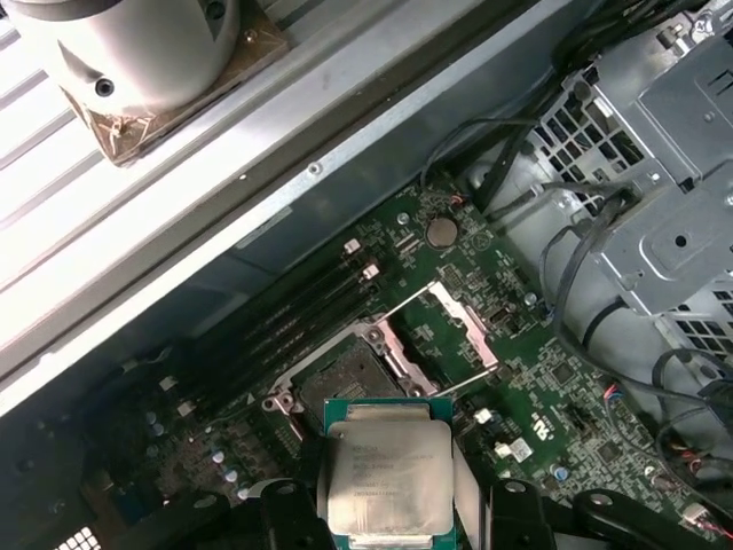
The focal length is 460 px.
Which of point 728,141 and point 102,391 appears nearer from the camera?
point 728,141

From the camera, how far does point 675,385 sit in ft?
1.02

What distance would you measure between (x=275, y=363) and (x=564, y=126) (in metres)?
0.24

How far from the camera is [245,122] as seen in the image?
34.0 cm

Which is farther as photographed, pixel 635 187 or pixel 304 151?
pixel 635 187

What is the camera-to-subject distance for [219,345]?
306 millimetres

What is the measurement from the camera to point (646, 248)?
0.731 ft

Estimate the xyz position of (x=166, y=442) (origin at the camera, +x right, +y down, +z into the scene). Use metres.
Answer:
(-0.131, 0.108, 0.301)

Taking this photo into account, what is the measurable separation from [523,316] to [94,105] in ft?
1.09

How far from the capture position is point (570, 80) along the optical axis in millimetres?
251

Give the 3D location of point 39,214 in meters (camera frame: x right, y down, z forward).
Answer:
(-0.247, -0.050, 0.342)

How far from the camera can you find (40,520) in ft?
0.74

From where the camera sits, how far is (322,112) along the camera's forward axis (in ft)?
1.11

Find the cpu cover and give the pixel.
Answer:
[464,324]

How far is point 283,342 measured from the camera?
0.996ft

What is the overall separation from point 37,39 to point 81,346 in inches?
8.98

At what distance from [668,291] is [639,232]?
1.27 inches

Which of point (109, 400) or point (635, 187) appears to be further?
point (109, 400)
